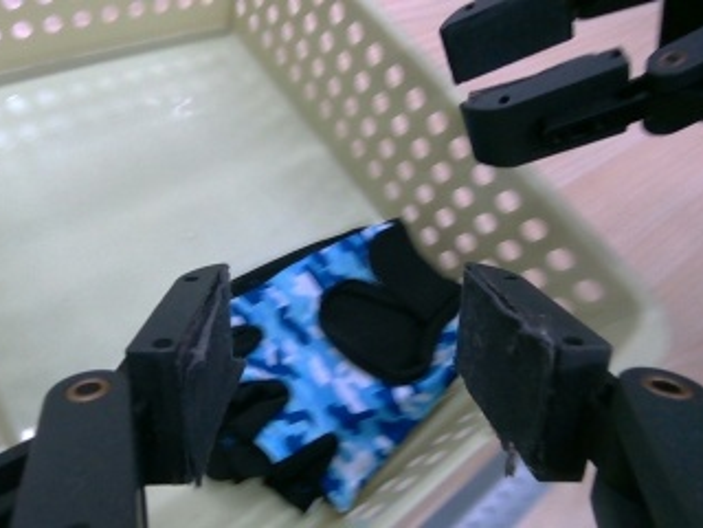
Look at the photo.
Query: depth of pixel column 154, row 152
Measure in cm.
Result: 23.7
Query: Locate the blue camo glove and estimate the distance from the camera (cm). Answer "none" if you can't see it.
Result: column 343, row 353, 19.0 centimetres
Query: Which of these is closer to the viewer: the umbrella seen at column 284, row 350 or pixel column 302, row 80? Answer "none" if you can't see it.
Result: none
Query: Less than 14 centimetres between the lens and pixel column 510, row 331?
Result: yes
